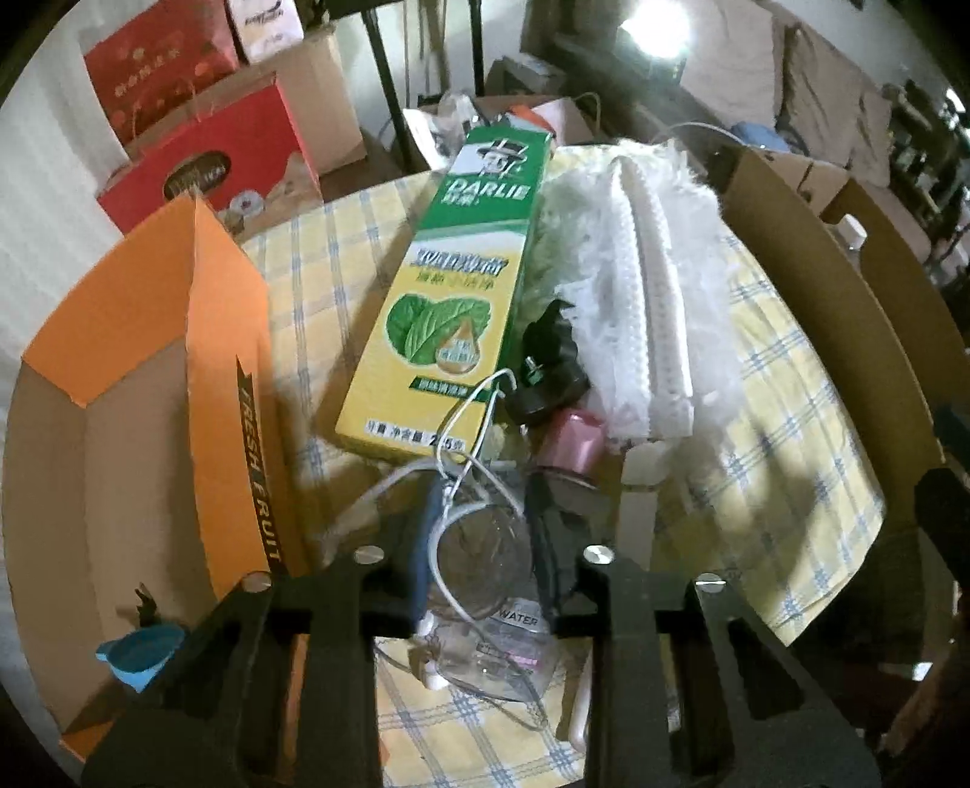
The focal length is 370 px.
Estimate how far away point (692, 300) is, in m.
0.149
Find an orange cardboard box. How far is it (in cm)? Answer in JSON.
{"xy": [167, 354], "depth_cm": 20.4}
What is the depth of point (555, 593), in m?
0.070
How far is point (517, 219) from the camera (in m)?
0.180
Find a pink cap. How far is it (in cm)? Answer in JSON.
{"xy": [574, 441], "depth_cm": 14.8}
